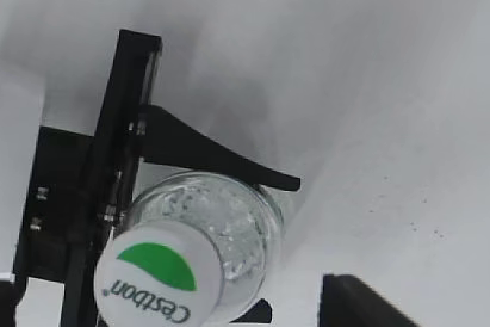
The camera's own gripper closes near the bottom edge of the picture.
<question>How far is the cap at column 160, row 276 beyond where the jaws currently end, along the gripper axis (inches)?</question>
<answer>around 1.0 inches</answer>
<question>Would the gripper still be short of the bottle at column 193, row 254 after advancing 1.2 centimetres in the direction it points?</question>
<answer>yes</answer>
